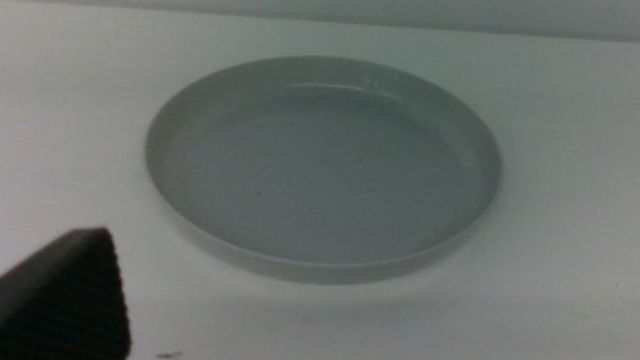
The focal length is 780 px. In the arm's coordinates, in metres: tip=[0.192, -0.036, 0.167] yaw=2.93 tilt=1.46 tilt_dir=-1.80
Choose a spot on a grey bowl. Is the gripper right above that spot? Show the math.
Grey bowl: pixel (322, 167)
Spot straight below the gripper: below the picture
Offset right in the picture ~ -0.028 m
Offset up in the picture ~ 0.271 m
Picture right, in the arm's axes = (cos(yaw), sin(yaw)) = (cos(2.93), sin(2.93)) = (-0.978, 0.210)
Picture up, in the arm's axes = (-sin(yaw), cos(yaw)) = (-0.210, -0.978)
Move = offset right * picture right + offset up * picture up = -0.028 * (-0.978, 0.210) + 0.271 * (-0.210, -0.978) = (-0.030, -0.271) m
Target = tip + move = (0.192, -0.036) + (-0.030, -0.271) = (0.162, -0.307) m
Length of the move = sqrt((-0.030)**2 + (-0.271)**2) = 0.273 m
Lined up (within 0.02 m)? 0.273 >= 0.02, so no
